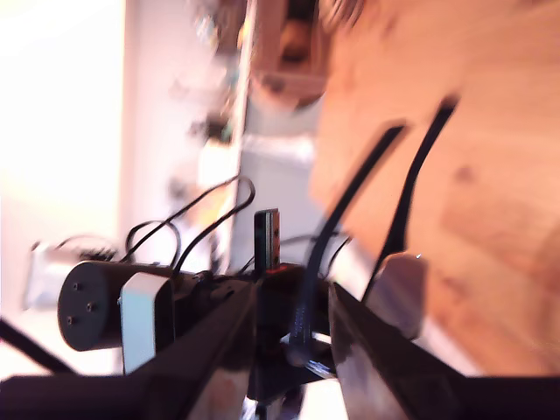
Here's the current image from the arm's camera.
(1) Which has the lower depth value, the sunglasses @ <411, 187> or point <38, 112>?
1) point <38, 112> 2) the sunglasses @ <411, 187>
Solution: 2
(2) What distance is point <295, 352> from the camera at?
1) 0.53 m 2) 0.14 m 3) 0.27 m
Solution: 3
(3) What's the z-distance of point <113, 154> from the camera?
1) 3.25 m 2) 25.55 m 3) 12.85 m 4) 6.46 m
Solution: 1
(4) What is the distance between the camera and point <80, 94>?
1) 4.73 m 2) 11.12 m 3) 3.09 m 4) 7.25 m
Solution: 3
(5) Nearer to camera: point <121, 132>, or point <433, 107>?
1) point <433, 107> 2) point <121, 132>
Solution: 1
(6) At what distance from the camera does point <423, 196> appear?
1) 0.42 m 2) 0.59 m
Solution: 1
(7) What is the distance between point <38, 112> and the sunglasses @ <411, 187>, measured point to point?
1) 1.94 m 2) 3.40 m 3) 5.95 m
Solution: 2
